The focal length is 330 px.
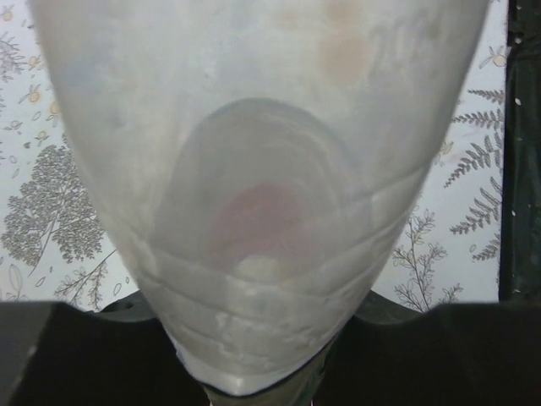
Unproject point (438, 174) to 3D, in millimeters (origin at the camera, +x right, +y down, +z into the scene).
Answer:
(112, -20, 211)

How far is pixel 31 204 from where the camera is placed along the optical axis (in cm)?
24.6

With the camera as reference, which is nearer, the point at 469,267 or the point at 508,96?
the point at 469,267

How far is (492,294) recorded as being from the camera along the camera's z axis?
7.61 inches

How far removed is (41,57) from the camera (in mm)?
272

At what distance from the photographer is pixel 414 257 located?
0.203 meters

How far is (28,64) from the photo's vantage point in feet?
0.894

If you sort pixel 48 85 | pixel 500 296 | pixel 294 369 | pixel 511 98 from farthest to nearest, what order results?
pixel 48 85 > pixel 511 98 > pixel 500 296 > pixel 294 369

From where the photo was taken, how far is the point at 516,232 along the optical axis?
0.664 ft

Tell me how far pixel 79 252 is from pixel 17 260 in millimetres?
49

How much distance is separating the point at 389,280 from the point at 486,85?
0.146 m

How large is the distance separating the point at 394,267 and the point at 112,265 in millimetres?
187

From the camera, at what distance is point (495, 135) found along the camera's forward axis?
21.2 cm

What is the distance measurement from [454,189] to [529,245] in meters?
0.055

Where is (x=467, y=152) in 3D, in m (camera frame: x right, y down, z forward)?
(0.131, -0.034, 0.212)

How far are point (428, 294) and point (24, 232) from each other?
0.281m

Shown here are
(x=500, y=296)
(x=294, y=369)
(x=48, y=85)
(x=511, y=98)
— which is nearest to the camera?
(x=294, y=369)

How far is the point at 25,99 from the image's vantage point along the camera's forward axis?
266 mm

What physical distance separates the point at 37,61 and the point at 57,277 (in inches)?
7.12

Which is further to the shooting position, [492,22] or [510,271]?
[492,22]

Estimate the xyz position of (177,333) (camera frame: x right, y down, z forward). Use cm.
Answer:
(-1.5, 2.2, 5.6)

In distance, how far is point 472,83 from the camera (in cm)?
22.0

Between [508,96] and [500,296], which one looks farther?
[508,96]
